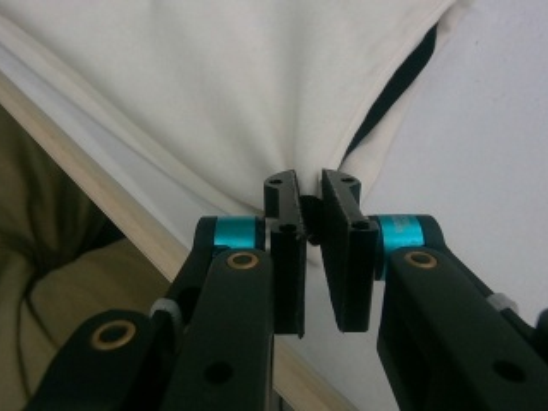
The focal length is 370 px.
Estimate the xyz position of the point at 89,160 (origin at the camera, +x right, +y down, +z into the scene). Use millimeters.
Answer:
(-96, -24, 191)

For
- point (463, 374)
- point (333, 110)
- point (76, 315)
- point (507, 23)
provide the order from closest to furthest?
1. point (463, 374)
2. point (333, 110)
3. point (507, 23)
4. point (76, 315)

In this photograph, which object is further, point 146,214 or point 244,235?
point 146,214

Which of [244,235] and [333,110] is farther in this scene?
[333,110]

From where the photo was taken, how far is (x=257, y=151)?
0.155 meters

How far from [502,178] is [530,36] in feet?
0.320

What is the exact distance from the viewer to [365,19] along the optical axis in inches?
7.08

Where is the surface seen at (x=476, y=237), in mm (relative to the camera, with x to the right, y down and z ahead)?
(77, 12, 141)

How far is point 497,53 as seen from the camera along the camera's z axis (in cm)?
19.0

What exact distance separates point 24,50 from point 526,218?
0.258 m

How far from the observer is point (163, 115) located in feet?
0.568

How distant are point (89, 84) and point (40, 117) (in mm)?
43

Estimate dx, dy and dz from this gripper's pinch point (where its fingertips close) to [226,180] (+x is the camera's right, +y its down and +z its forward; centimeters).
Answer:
(-2.9, -1.9, 5.1)

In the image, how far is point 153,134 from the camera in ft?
0.577

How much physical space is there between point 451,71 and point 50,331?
29.0 cm

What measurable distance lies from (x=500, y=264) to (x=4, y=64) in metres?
0.275

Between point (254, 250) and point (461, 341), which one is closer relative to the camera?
point (461, 341)

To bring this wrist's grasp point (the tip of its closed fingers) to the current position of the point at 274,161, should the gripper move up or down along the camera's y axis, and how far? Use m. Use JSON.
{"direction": "up", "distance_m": 0.026}

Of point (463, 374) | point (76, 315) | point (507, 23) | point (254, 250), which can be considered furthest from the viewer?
point (76, 315)

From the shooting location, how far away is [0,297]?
0.257m

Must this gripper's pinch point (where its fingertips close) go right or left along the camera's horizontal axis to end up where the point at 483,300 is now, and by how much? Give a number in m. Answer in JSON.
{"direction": "right", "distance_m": 0.027}

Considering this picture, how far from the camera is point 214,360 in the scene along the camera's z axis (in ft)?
0.166

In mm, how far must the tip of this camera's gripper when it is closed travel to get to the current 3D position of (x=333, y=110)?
65

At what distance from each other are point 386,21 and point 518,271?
12.8cm

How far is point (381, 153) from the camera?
0.165 m

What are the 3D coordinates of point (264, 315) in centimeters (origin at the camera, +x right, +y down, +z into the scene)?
(-0.2, 1.7, 5.9)

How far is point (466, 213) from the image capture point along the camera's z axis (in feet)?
0.482
